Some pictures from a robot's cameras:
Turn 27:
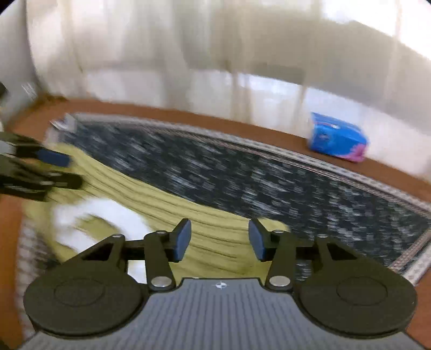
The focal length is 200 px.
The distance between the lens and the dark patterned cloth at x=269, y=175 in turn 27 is 30.1 cm.
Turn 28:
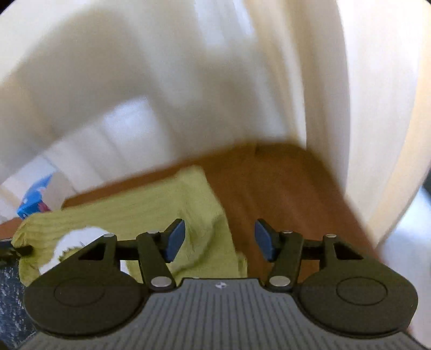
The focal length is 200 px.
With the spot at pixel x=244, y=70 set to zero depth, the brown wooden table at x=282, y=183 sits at -3.9 cm.
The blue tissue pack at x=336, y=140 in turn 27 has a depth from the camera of 34.1 cm.
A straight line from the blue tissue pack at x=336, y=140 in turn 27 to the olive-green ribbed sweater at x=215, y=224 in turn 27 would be 29.2 cm long.
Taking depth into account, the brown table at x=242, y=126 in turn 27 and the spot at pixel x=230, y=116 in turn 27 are 7.4 cm apart.
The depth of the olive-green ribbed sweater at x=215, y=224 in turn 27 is 21.7 cm.
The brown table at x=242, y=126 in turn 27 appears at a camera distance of 42.2 cm.
